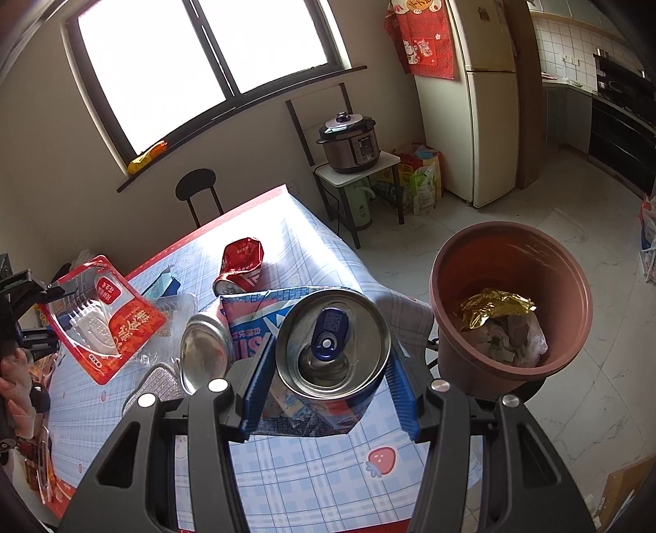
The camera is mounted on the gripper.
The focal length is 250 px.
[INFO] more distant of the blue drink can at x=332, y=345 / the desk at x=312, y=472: desk
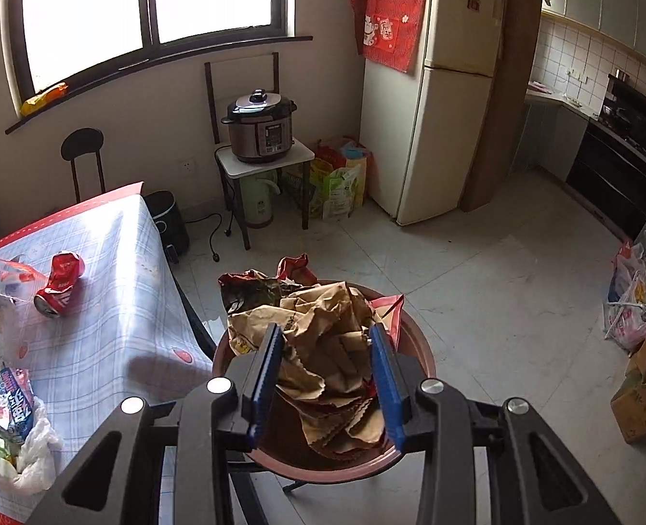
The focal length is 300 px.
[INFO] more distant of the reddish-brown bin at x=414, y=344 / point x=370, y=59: point x=370, y=59
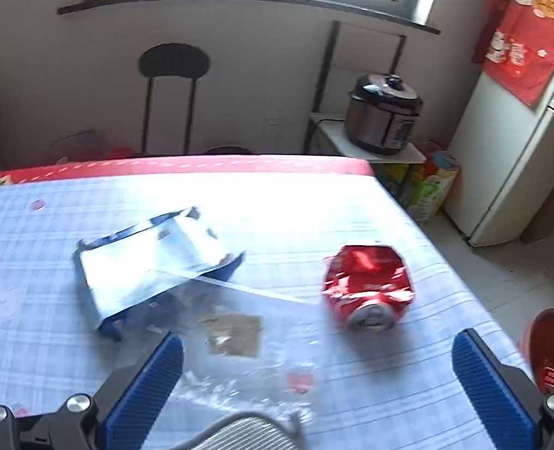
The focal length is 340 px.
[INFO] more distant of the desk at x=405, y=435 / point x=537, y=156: point x=537, y=156
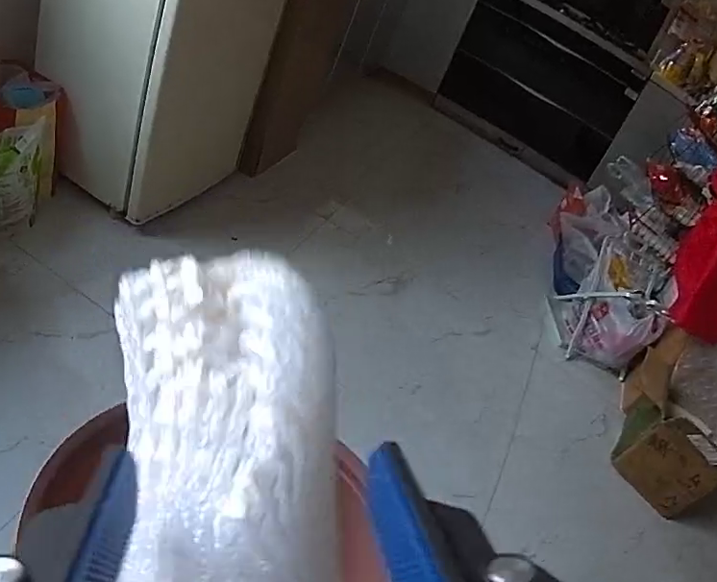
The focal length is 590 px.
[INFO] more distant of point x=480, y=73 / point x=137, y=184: point x=480, y=73
